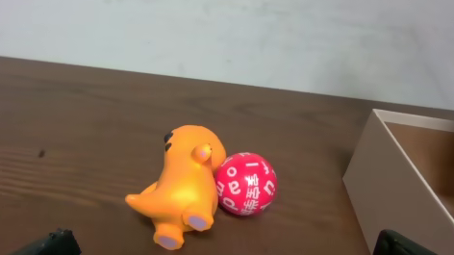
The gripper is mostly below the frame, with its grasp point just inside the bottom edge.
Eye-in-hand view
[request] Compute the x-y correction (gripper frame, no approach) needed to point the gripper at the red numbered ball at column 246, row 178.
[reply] 1.0 in to the right, then 3.6 in down
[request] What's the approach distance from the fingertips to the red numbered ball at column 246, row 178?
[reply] 6.8 in
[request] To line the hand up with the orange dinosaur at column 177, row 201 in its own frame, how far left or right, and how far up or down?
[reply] 1.3 in to the left, then 3.4 in down
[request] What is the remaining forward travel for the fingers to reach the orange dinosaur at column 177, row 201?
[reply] 5.3 in
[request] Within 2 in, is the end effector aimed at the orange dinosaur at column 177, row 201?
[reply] no
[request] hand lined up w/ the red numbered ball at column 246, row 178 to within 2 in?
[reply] no
